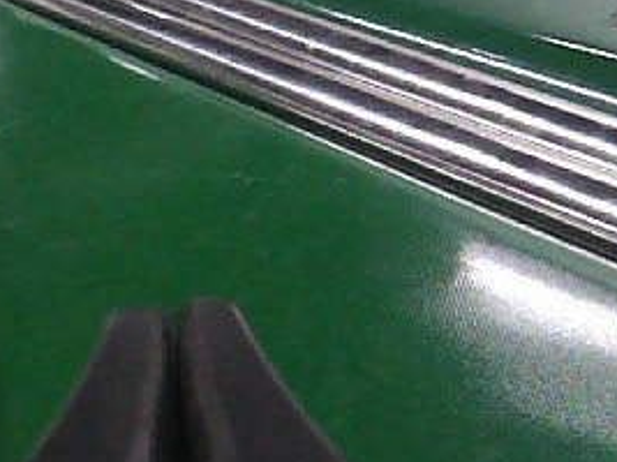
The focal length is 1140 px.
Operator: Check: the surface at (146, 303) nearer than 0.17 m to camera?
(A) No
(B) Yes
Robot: (A)
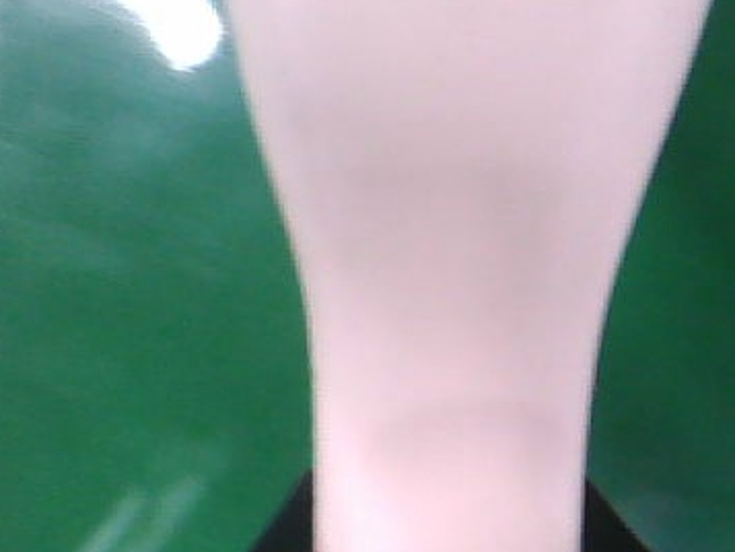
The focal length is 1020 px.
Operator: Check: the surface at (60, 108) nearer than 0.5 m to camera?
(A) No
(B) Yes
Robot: (B)
